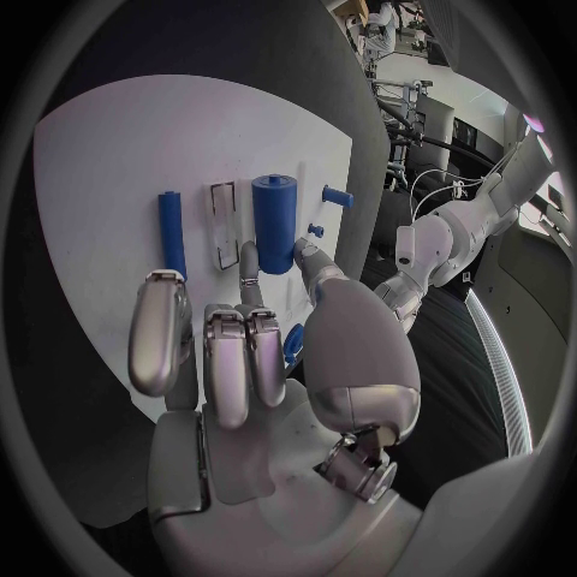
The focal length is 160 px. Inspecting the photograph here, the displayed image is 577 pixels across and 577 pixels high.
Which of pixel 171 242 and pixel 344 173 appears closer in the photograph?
pixel 171 242

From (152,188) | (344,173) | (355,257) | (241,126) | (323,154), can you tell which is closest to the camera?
(152,188)

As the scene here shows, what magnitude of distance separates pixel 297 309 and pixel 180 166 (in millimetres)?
246

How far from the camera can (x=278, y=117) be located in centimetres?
12.1

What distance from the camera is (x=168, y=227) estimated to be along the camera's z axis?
82 mm

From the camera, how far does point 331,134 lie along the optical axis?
0.189 metres

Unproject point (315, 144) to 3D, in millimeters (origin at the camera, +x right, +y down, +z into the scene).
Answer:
(39, -145, 173)

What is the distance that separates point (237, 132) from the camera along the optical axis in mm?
102

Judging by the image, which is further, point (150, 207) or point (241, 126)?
point (241, 126)

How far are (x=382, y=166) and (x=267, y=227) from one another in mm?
633

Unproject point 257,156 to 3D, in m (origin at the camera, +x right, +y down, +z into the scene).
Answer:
(-0.023, -0.093, 0.124)

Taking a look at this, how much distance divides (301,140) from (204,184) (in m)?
0.117

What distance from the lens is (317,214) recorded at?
22.4cm

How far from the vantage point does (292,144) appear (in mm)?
147

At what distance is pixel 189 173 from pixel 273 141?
0.083 meters

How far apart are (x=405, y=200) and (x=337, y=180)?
1343 mm

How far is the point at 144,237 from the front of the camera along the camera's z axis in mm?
80

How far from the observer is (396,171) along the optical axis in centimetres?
114.7

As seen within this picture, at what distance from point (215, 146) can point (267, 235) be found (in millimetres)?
68

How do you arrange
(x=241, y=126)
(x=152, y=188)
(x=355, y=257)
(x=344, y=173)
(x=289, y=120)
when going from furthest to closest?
(x=355, y=257) > (x=344, y=173) > (x=289, y=120) > (x=241, y=126) > (x=152, y=188)

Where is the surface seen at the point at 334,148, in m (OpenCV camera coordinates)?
(0.077, -0.171, 0.206)

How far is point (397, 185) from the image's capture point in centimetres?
121.4
